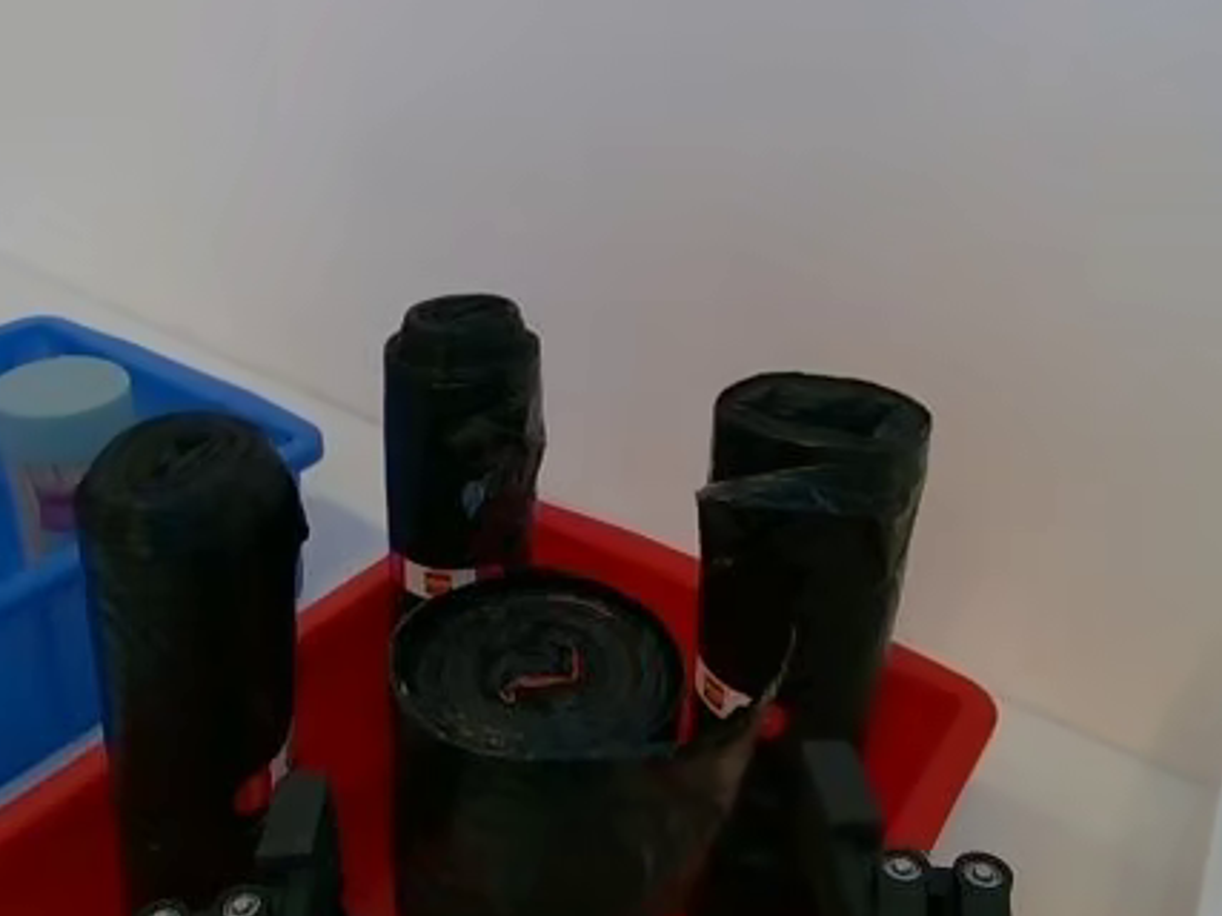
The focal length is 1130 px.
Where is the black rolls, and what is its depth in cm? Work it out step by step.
Pixel: (465, 442)
Edge pixels: (384, 433), (545, 433)
Size in the image = 545 - 384 = 161 px
Physical size ~ 4.1 cm
Depth = focal length * physical size / size in the image = 1130 * 4.1 / 161 = 28.8 cm
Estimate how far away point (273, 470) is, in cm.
21.5
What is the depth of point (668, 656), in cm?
17.2
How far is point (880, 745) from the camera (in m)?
0.317
